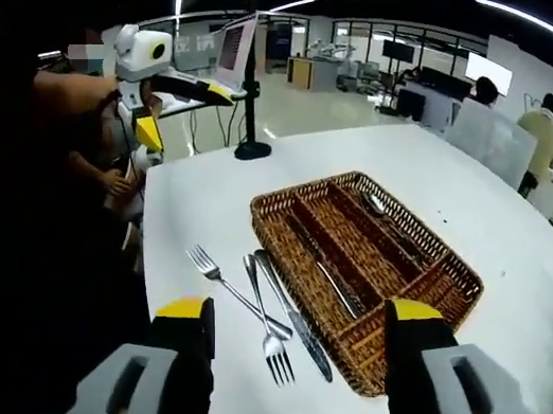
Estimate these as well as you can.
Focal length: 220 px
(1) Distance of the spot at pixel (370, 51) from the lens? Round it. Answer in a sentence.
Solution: The camera sees the spot at pixel (370, 51) at a depth of 455 centimetres.
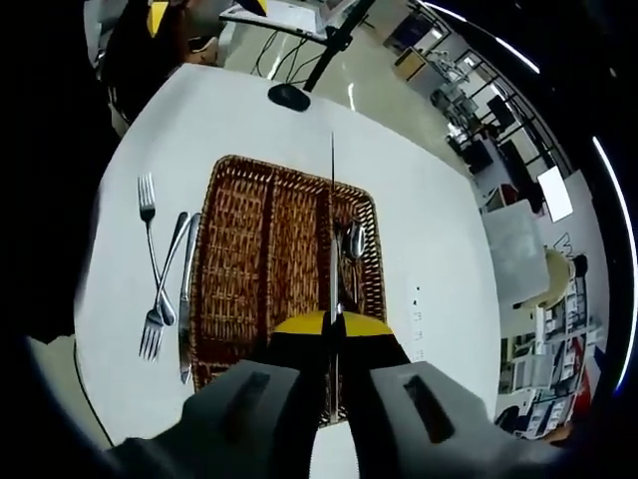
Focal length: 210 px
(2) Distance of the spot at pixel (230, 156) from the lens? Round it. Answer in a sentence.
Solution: The camera sees the spot at pixel (230, 156) at a depth of 25 centimetres.
